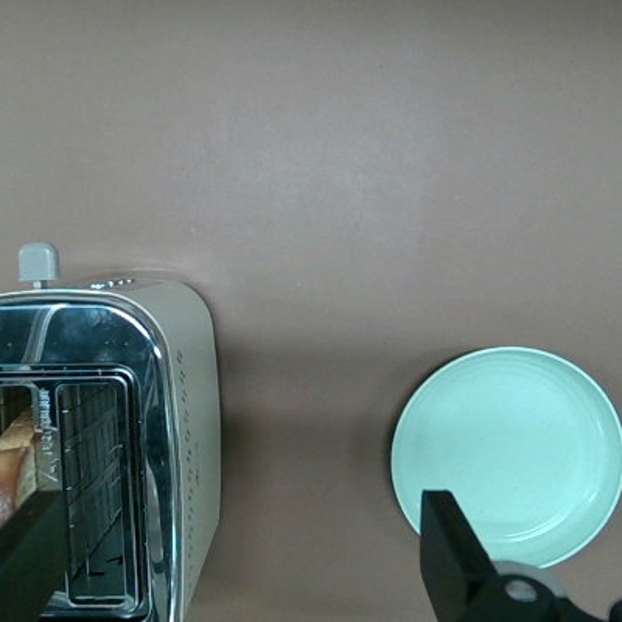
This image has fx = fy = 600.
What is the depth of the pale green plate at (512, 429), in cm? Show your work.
Real size ≈ 19.8 cm
Opposite edges: (404, 410), (620, 495)
Apparent size = √((620 - 404)² + (495 - 410)²) = 232 px
Depth = focal length × real size / apparent size = 600 × 19.8 / 232 = 51.2 cm
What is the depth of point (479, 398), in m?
0.53
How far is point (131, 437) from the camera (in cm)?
36.5
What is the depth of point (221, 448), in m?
0.55
